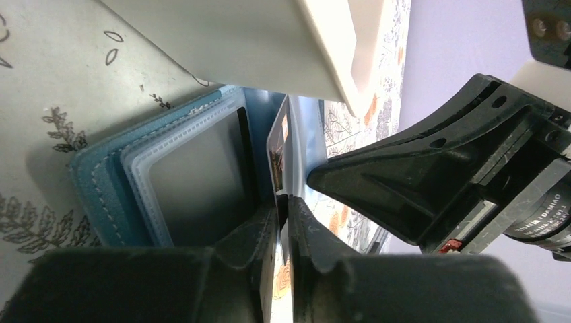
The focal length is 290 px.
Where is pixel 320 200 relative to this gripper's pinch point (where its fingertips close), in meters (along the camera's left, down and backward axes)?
(-0.031, 0.012, -0.097)

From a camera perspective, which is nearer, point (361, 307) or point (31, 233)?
point (361, 307)

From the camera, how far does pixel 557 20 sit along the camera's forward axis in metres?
0.143

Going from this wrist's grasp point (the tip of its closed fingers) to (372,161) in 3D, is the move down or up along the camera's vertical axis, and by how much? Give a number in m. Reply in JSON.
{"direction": "up", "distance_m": 0.020}

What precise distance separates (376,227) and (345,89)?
53.9 cm

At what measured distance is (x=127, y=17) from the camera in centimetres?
7.4

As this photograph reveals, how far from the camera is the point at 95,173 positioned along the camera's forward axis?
69mm

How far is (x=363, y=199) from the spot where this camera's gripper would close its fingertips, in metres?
0.063

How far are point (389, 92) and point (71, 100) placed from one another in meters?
0.520

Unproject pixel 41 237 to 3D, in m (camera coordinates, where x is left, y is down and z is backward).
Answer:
(0.058, 0.017, -0.067)

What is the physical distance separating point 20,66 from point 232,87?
0.063 meters

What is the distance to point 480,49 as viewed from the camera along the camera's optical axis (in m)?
0.622

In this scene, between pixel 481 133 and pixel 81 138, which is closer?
pixel 81 138

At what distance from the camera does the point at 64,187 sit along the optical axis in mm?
70

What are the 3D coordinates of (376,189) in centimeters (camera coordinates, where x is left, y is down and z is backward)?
(-5.6, 1.5, -18.0)

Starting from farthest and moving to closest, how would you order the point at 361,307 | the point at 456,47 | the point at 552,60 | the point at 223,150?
the point at 456,47 > the point at 552,60 > the point at 223,150 > the point at 361,307

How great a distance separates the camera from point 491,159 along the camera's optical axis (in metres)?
0.144

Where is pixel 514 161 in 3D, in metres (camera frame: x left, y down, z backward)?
(-0.119, -0.001, -0.149)

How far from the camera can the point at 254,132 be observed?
131mm

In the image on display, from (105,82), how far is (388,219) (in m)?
0.166

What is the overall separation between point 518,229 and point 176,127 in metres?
0.188

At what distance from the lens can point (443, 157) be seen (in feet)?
0.515

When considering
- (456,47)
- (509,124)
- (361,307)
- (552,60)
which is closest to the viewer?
(361,307)

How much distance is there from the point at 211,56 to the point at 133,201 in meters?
0.044

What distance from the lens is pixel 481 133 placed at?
141mm

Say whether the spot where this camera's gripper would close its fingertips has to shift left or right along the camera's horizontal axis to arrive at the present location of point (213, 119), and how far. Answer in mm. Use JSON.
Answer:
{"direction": "left", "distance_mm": 24}

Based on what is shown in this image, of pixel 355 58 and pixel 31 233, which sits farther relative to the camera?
pixel 355 58
